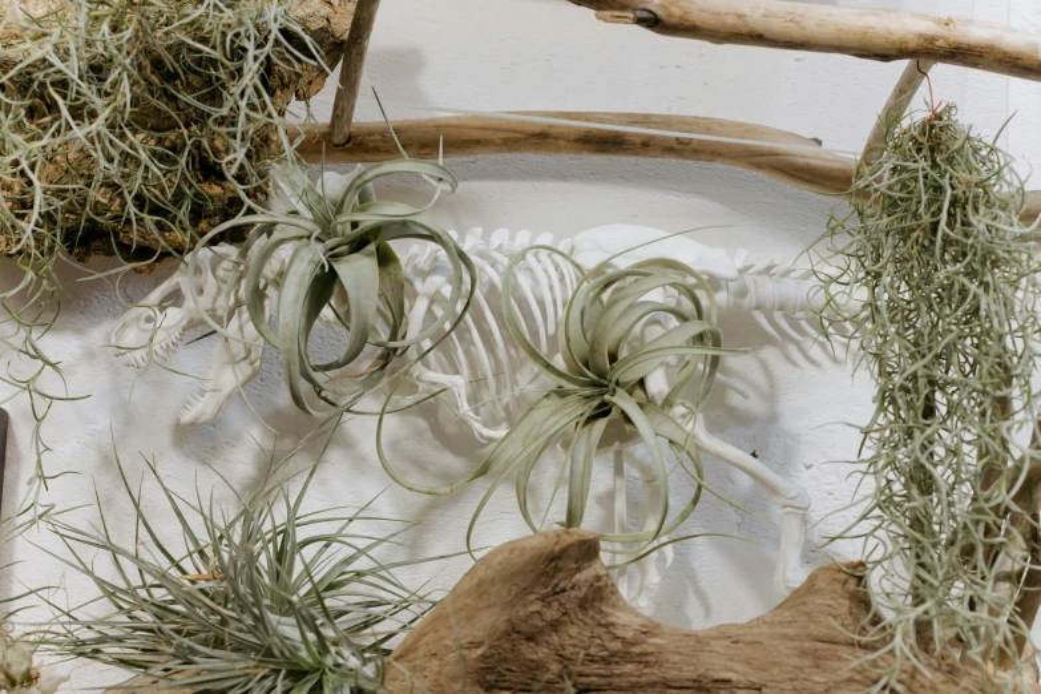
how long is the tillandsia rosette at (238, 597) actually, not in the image 10.4 inches.
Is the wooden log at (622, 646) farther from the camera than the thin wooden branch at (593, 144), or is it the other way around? The thin wooden branch.
